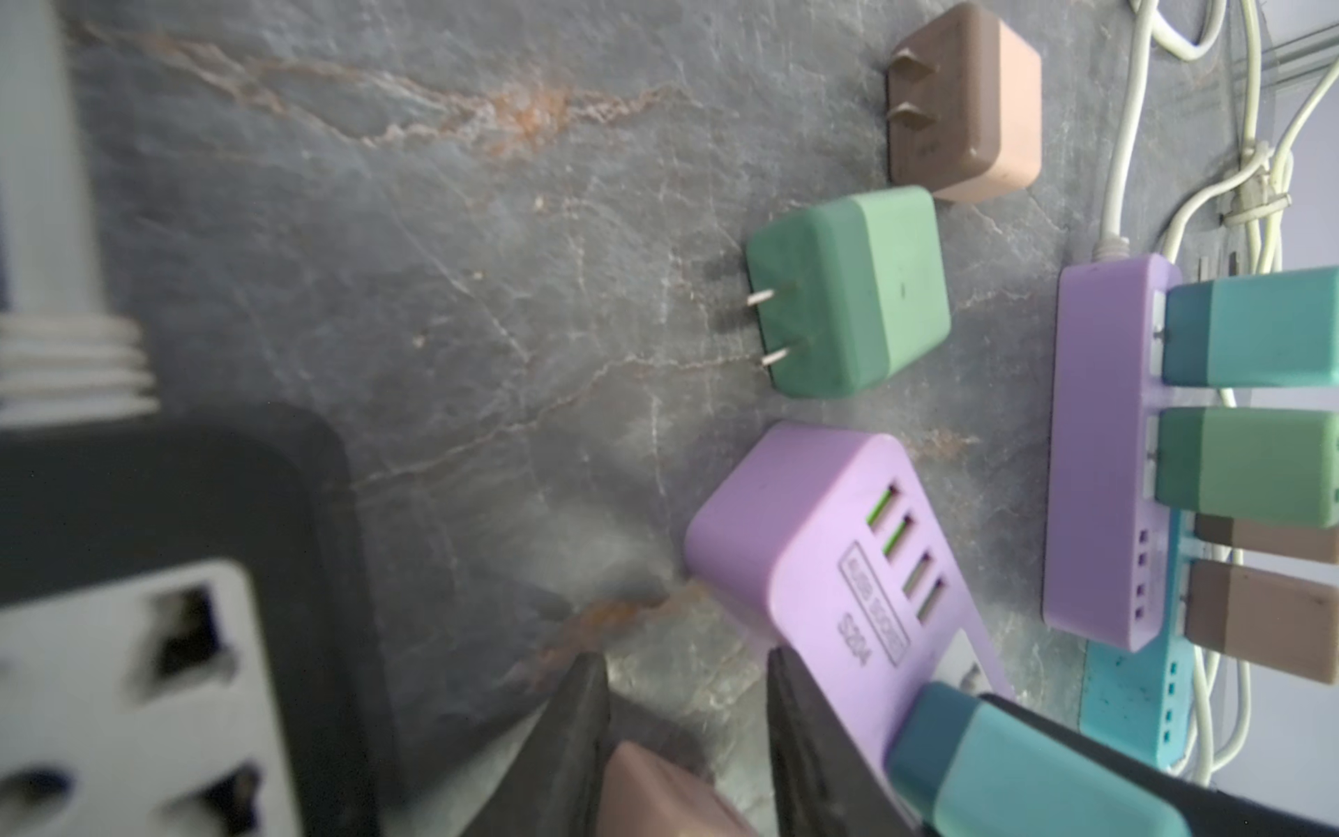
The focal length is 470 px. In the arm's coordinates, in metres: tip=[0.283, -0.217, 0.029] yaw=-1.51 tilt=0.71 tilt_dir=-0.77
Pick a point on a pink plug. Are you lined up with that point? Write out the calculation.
Pink plug: at (653, 796)
Where the gripper would land if it went straight down: (632, 645)
Offset right in the picture ≈ -0.007 m (measured parallel to the ground, though from here the point appears right of the landing spot)
Offset up in the picture ≈ -0.016 m
Picture right, in the arm's axes = (cos(yaw), sin(yaw)) = (cos(-1.51), sin(-1.51)) = (0.061, -0.998)
Picture up, in the arm's axes = (-sin(yaw), cos(yaw)) = (0.998, 0.061)
Move = offset right × picture right + offset up × picture up = -0.007 × (0.061, -0.998) + (-0.016) × (0.998, 0.061) = (-0.016, 0.006) m
Goal = tip + move = (0.283, -0.217) + (-0.016, 0.006) = (0.267, -0.211) m
Length of the move = √((-0.016)² + 0.006²) = 0.017 m
Lined up (within 0.02 m)? 0.017 < 0.02, so yes
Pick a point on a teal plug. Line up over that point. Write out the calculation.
Teal plug: at (1016, 768)
Where the gripper would land if it went straight down: (632, 645)
Offset right in the picture ≈ 0.058 m
Offset up in the picture ≈ -0.018 m
Picture right, in the arm's axes = (cos(yaw), sin(yaw)) = (cos(-1.51), sin(-1.51)) = (0.061, -0.998)
Picture up, in the arm's axes = (-sin(yaw), cos(yaw)) = (0.998, 0.061)
Move = offset right × picture right + offset up × picture up = 0.058 × (0.061, -0.998) + (-0.018) × (0.998, 0.061) = (-0.014, -0.059) m
Goal = tip + move = (0.283, -0.217) + (-0.014, -0.059) = (0.269, -0.276) m
Length of the move = √((-0.014)² + (-0.059)²) = 0.061 m
Already lined up (within 0.02 m)? 0.061 ≥ 0.02, so no
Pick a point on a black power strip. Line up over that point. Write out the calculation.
Black power strip: at (183, 615)
Where the gripper would land if it went straight down: (632, 645)
Offset right in the picture ≈ -0.066 m
Offset up in the picture ≈ 0.032 m
Picture right, in the arm's axes = (cos(yaw), sin(yaw)) = (cos(-1.51), sin(-1.51)) = (0.061, -0.998)
Picture up, in the arm's axes = (-sin(yaw), cos(yaw)) = (0.998, 0.061)
Move = offset right × picture right + offset up × picture up = -0.066 × (0.061, -0.998) + 0.032 × (0.998, 0.061) = (0.028, 0.068) m
Goal = tip + move = (0.283, -0.217) + (0.028, 0.068) = (0.311, -0.149) m
Length of the move = √(0.028² + 0.068²) = 0.074 m
Already lined up (within 0.02 m)? 0.074 ≥ 0.02, so no
